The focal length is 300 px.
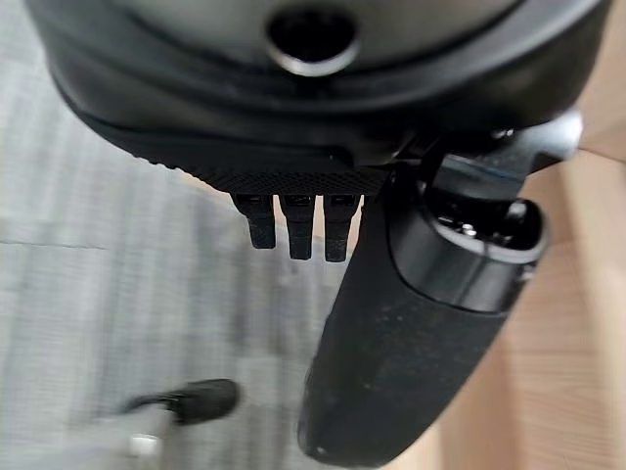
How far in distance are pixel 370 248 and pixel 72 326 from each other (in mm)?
581

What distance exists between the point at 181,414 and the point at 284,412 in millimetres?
175

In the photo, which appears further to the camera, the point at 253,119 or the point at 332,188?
the point at 332,188

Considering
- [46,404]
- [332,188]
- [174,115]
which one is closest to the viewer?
[174,115]

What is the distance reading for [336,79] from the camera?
5.0 centimetres

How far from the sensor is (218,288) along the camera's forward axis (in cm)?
55.3

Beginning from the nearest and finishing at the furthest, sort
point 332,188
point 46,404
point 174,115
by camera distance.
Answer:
point 174,115
point 332,188
point 46,404

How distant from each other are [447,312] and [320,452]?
0.211ft

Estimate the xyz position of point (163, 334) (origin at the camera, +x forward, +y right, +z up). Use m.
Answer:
(0.504, -0.278, -0.149)

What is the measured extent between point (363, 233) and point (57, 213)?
0.619m

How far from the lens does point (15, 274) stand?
0.449m

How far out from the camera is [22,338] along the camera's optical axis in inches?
17.15

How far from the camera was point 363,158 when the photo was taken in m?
0.065

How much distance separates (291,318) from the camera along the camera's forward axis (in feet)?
1.943

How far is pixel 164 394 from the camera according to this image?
1.565ft

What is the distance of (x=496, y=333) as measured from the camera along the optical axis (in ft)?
0.207

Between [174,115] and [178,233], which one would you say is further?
[178,233]

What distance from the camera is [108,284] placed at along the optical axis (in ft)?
1.615

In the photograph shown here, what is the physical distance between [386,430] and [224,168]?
0.262 ft

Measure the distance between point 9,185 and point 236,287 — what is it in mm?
394

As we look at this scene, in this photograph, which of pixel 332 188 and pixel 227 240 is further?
pixel 227 240

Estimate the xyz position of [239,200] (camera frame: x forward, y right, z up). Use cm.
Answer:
(12.3, -3.7, 1.9)

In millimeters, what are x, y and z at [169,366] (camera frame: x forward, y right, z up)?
(495, -263, -200)
